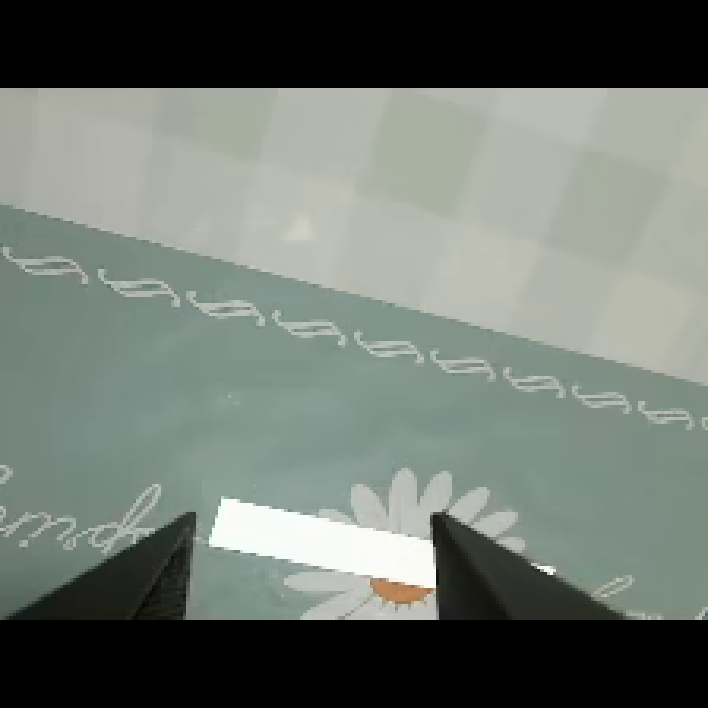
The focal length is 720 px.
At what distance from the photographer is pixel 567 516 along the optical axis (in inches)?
15.17

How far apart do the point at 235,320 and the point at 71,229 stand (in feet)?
0.25

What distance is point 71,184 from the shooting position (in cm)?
27.8

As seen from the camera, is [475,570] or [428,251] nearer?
[475,570]

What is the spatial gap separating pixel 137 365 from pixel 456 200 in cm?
15.2

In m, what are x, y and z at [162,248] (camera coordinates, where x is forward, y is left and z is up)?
(0.293, 0.058, 0.059)

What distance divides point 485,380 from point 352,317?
0.242ft

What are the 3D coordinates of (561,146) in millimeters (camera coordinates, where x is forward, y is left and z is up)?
(293, -102, 100)

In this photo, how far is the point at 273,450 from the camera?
1.123 feet

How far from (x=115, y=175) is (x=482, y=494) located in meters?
0.23

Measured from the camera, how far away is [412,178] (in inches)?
11.49

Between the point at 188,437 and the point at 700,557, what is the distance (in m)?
0.30

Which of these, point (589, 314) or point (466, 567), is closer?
point (466, 567)

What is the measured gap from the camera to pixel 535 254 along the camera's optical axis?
0.31 m

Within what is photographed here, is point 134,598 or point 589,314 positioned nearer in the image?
point 134,598

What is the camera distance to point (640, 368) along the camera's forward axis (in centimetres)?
35.0

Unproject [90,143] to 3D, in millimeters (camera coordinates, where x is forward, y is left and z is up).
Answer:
(271, 81, 93)

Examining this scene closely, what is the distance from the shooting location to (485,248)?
0.31 metres

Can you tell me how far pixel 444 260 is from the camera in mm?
310

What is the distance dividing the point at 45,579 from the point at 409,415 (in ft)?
0.63

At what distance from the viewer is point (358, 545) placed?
0.37 m
